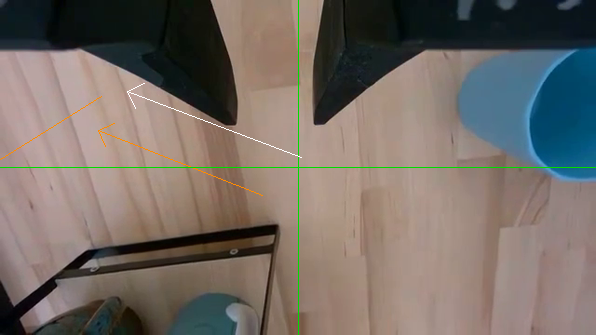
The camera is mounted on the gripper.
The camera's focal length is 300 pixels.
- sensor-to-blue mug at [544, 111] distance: 255 millimeters.
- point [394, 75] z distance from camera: 262 millimeters.
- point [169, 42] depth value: 62 millimeters.
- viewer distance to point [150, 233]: 305 millimeters.
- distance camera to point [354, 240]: 309 millimeters.
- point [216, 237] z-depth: 306 millimeters.
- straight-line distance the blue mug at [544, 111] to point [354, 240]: 204 millimeters.
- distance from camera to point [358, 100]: 268 millimeters.
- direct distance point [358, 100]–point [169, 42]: 222 millimeters.
